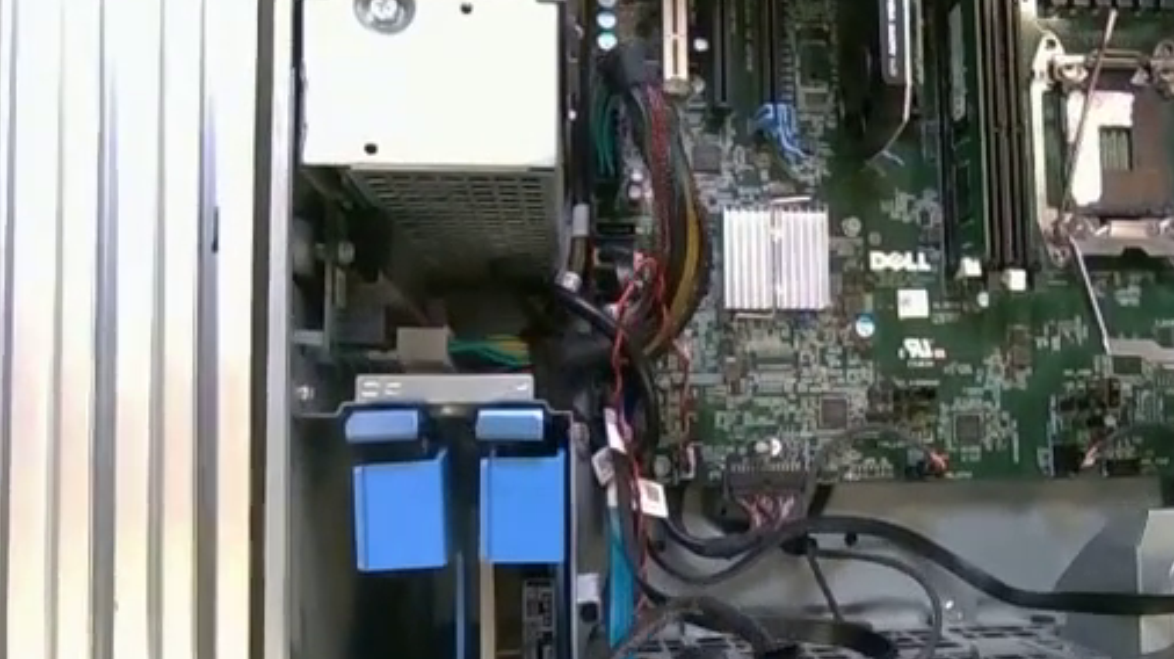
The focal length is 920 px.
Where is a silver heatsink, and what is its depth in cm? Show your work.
Position in the image: (776, 247)
Edge pixels: (776, 200), (776, 309)
Apparent span = 309 - 200 = 109 px
Physical span ≈ 4.6 cm
Distance from the camera = focal length × physical span / apparent span = 920 × 4.6 / 109 = 38.8 cm
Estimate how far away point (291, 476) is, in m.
0.22
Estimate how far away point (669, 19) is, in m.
0.37
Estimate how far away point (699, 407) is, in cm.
37.2
